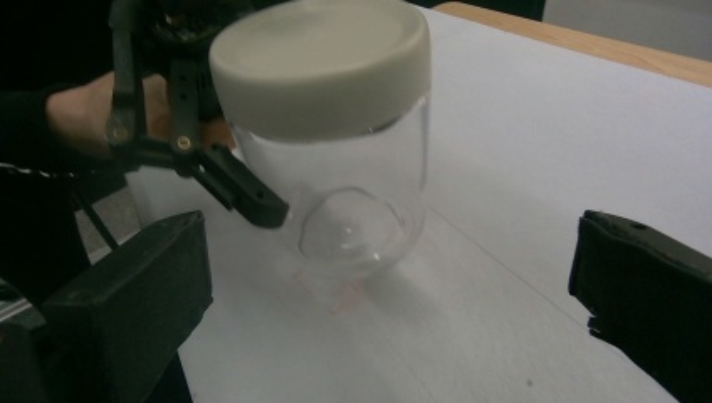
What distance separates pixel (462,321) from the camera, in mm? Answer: 221 millimeters
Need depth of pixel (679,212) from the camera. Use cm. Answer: 25.5 centimeters
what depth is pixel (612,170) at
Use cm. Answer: 29.3 centimeters
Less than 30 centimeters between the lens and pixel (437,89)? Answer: no
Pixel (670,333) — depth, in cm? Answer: 6.7 centimeters
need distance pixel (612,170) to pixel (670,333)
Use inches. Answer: 10.9 inches
